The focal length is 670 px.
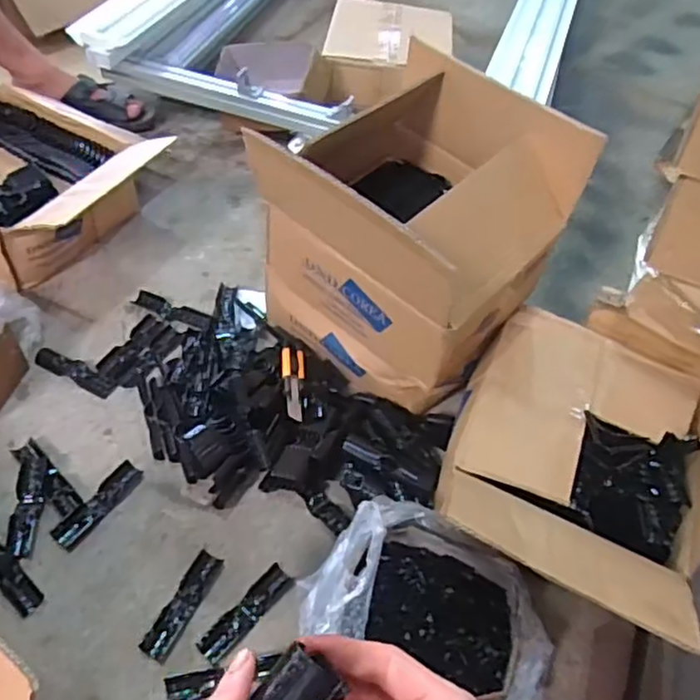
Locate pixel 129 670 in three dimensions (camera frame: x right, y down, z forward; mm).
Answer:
(-242, 351, 728)

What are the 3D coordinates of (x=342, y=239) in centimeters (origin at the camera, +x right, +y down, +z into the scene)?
(-0.9, -13.1, 79.1)

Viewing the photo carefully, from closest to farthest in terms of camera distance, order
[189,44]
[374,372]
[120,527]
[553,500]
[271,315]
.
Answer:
[553,500]
[120,527]
[374,372]
[271,315]
[189,44]

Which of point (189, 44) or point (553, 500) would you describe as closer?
point (553, 500)

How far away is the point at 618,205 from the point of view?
1.329 m

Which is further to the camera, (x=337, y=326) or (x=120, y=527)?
(x=337, y=326)

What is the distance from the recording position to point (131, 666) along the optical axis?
28.82 inches

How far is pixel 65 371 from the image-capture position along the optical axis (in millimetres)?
975

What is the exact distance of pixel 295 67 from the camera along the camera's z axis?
1.287 m

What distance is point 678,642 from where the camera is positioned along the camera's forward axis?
59.5 centimetres

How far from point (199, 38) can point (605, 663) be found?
1.464 m

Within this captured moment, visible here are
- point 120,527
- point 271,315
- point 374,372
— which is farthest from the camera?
point 271,315

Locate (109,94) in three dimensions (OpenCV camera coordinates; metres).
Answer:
(-0.495, -0.526, 1.369)

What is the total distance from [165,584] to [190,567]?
0.114ft

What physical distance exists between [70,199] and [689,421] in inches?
36.60

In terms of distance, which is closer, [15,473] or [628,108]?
[15,473]

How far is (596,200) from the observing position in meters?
1.347

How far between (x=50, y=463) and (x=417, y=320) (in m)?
0.513

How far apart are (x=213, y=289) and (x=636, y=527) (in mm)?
727

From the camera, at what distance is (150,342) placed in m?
1.019

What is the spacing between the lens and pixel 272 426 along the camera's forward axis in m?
0.874

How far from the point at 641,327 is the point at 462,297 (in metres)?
0.293

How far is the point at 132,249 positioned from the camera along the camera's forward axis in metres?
1.130
